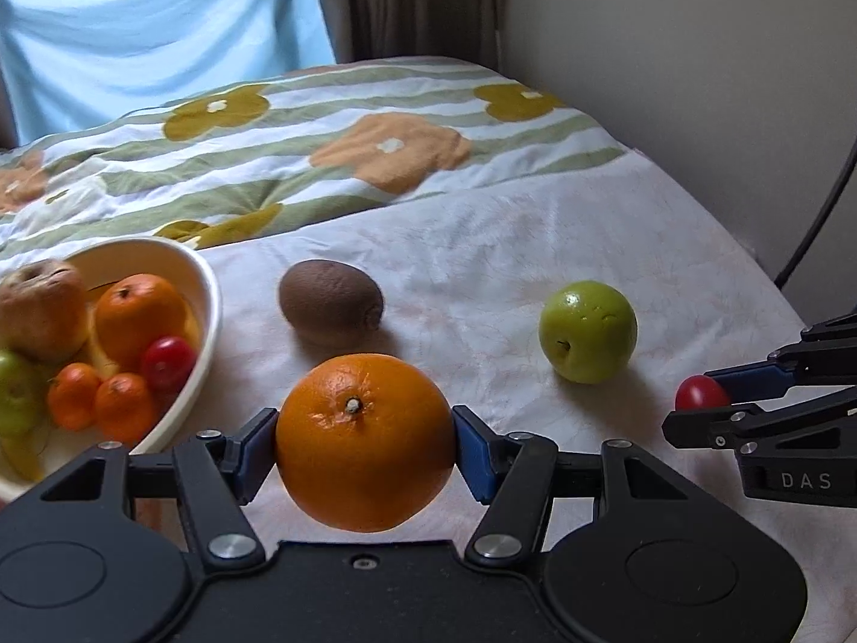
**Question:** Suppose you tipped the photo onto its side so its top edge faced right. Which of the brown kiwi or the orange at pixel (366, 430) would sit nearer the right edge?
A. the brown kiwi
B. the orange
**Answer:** A

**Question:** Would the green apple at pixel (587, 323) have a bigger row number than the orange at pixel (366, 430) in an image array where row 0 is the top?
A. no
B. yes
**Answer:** A

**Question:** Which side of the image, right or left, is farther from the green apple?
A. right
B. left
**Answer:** B

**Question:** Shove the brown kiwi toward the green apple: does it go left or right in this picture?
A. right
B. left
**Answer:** A

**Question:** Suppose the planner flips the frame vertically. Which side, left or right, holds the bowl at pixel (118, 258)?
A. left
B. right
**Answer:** A

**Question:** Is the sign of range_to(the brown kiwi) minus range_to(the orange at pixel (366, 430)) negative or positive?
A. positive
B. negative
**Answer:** A

